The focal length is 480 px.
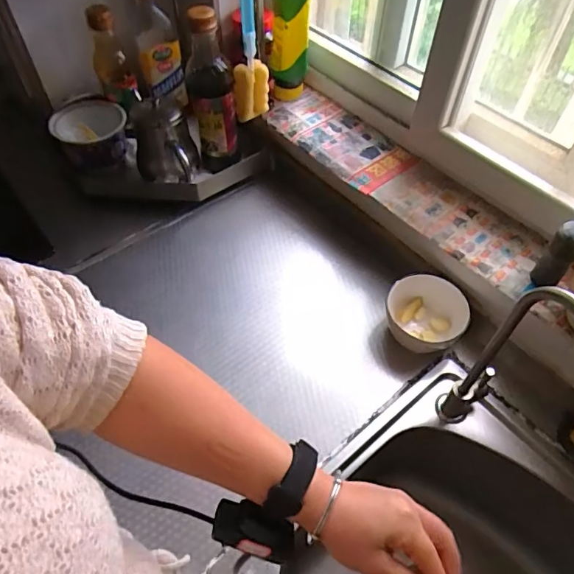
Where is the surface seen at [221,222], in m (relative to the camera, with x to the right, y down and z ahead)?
(-0.117, -0.116, 0.851)

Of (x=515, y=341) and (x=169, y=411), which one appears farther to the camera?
(x=515, y=341)

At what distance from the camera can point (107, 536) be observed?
0.833ft

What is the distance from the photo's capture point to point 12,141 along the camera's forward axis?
3.331 ft

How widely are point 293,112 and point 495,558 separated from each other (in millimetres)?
777

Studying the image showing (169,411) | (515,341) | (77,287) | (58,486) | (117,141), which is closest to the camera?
(58,486)

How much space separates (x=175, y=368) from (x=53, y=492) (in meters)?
0.144

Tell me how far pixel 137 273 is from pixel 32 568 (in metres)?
0.599

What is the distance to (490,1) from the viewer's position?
565 millimetres

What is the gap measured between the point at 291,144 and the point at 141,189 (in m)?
0.273

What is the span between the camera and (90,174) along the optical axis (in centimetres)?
89.5

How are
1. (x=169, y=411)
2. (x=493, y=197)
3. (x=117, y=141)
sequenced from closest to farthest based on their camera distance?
(x=169, y=411)
(x=493, y=197)
(x=117, y=141)

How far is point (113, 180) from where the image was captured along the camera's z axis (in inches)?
34.50

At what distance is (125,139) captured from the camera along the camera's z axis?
0.876m

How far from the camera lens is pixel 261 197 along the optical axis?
0.878 m

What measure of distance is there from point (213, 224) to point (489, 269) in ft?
1.519

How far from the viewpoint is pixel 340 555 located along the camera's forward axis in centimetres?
37.4

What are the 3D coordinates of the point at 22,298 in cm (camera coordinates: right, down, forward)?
(-15.3, 0.7, 27.8)

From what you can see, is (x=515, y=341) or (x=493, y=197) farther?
(x=493, y=197)

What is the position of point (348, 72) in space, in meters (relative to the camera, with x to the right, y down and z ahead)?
(0.106, -0.366, 0.807)

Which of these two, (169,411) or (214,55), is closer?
(169,411)

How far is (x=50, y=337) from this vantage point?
11.39 inches

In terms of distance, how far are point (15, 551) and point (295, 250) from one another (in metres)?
0.640
